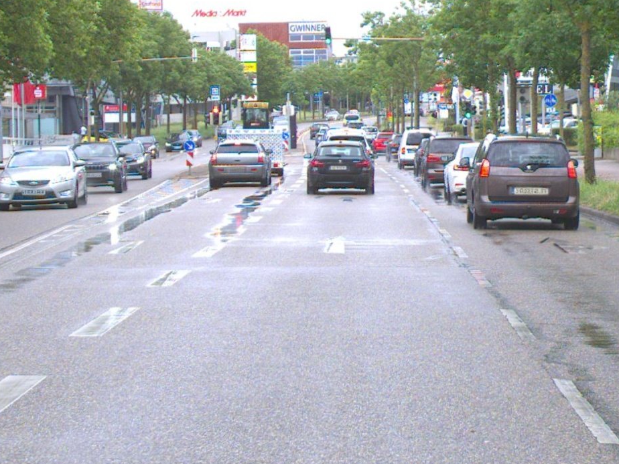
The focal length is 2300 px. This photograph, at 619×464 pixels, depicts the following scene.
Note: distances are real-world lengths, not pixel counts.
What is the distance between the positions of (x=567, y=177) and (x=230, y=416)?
2577cm

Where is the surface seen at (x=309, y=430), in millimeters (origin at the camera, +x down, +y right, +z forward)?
(1045, 3, 12167)

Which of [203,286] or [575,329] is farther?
[203,286]

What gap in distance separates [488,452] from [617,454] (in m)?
0.64

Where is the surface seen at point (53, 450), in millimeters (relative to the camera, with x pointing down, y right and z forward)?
(1061, -1247, 11291)

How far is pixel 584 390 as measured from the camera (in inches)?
560

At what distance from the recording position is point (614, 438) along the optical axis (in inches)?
469

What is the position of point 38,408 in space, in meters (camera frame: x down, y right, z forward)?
(1.00, -1.54, 13.12)

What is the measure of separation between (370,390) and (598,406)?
147 centimetres

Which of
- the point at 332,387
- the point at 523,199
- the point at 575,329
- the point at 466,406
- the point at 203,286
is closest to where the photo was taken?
the point at 466,406

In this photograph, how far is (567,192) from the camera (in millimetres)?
37831

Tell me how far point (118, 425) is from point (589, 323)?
25.4 ft

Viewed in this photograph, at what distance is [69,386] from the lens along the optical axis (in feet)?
46.6

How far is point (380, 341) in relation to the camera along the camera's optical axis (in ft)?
56.4

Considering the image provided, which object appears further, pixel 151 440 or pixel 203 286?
pixel 203 286

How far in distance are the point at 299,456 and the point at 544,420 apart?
1946 mm

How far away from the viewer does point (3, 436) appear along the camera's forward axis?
11889 millimetres

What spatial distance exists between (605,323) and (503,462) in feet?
27.5

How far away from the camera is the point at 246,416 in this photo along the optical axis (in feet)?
41.6

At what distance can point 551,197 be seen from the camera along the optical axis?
38.0m

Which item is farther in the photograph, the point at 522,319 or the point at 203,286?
the point at 203,286

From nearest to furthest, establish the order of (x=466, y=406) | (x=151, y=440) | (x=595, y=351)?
1. (x=151, y=440)
2. (x=466, y=406)
3. (x=595, y=351)

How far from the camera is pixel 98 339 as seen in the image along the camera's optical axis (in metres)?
17.5
